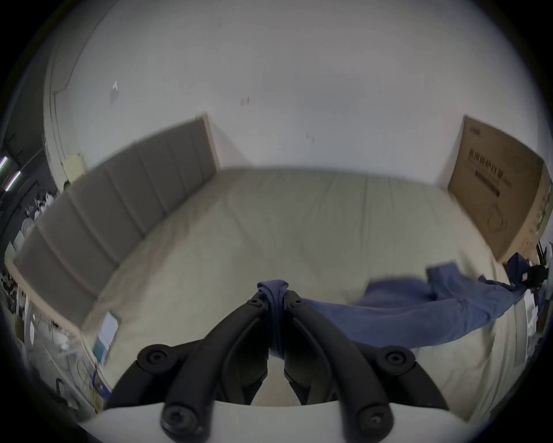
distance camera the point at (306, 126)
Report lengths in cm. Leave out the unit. 74.6
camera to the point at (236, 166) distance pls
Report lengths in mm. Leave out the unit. 990
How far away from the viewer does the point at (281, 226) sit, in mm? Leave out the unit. 504
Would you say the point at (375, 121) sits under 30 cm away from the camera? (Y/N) N
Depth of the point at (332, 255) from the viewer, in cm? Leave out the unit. 39.8
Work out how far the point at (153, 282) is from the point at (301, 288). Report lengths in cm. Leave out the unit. 40.9
